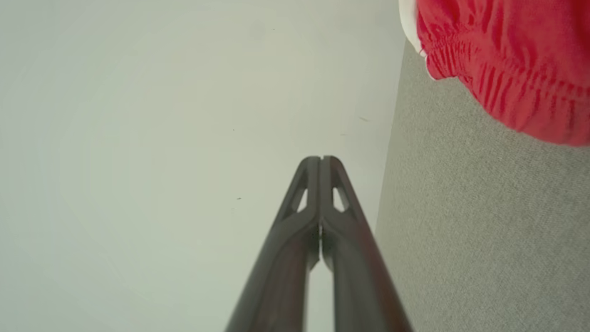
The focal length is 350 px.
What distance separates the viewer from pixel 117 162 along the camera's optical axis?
26.97 inches

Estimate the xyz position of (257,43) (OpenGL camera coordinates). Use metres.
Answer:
(-0.059, 0.195, -0.549)

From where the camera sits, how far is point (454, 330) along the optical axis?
0.855 ft

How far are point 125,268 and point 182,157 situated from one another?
1.080 ft

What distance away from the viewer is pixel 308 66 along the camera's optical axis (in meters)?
0.565

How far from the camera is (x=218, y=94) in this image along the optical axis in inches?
23.77

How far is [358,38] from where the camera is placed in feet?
1.740

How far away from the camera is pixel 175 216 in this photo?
29.44 inches

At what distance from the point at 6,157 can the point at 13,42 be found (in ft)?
0.704

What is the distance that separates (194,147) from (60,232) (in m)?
0.340

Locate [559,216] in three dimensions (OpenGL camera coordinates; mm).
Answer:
(121, -24, -150)

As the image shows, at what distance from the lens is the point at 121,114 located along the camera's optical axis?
2.067 feet

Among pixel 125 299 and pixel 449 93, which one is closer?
pixel 449 93

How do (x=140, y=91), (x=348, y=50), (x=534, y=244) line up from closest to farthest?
(x=534, y=244), (x=348, y=50), (x=140, y=91)

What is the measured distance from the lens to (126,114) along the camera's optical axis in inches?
24.80

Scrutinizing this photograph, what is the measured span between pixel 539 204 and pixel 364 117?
462 millimetres

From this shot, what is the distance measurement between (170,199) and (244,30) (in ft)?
1.213

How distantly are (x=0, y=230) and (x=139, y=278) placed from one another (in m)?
0.280

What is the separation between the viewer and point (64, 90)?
23.69 inches

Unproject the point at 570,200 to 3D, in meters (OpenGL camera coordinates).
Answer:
(0.121, -0.016, -0.143)

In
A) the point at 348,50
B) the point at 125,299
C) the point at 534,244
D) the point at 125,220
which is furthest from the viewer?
the point at 125,299

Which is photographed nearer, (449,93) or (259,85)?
(449,93)

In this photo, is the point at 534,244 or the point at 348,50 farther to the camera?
the point at 348,50
